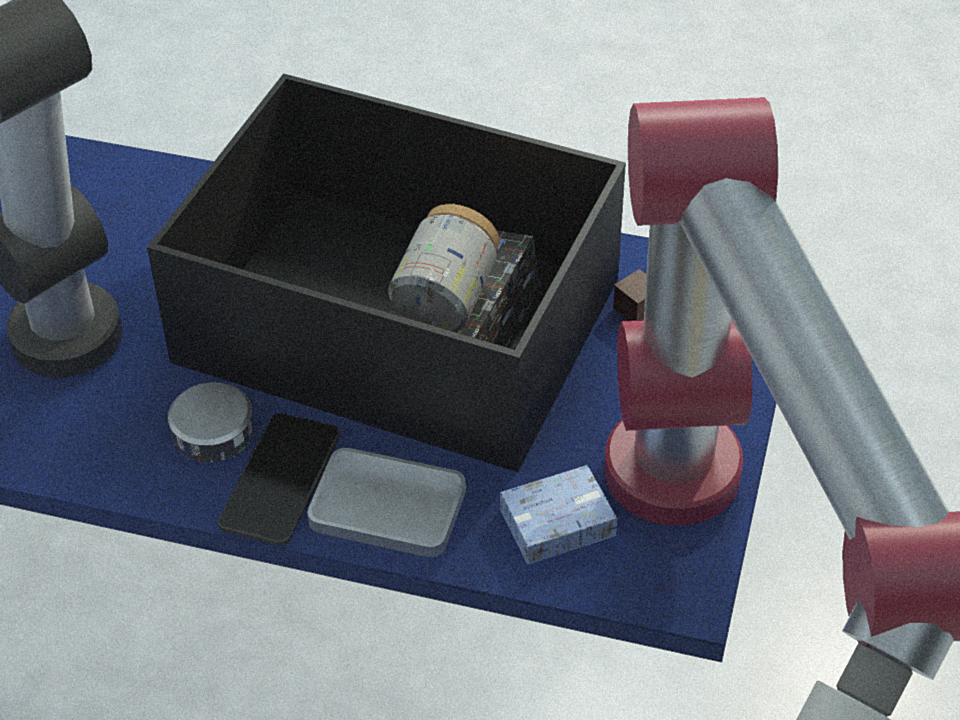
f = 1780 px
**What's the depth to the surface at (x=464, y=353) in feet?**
5.6 feet

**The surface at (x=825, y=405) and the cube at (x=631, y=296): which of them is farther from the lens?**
the cube at (x=631, y=296)

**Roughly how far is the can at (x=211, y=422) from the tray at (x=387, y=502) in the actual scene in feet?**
0.6 feet

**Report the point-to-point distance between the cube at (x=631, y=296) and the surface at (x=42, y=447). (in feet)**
2.1 feet

